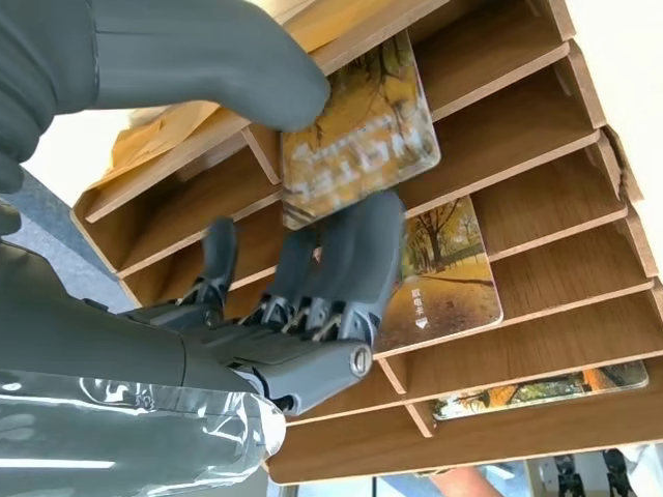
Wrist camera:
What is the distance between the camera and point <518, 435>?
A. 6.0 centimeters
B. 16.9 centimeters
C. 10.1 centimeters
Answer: B
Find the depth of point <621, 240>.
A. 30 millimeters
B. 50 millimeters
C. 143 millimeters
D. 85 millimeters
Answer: C
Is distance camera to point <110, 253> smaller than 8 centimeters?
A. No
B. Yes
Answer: A
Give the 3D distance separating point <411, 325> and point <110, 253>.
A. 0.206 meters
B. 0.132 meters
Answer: B
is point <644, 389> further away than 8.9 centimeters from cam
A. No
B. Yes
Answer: B
